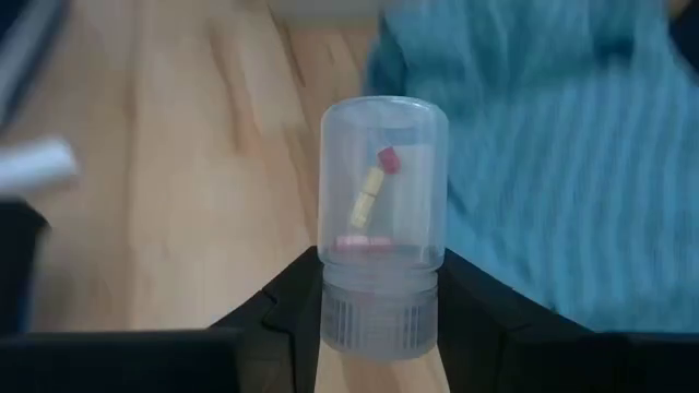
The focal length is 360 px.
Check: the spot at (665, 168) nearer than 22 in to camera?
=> yes
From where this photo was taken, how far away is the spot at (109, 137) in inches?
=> Maybe 10.6 in.
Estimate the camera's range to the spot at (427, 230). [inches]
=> Maybe 3.2 in.
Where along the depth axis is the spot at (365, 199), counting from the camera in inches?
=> It's about 3.2 in away.
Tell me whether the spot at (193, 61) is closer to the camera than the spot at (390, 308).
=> no
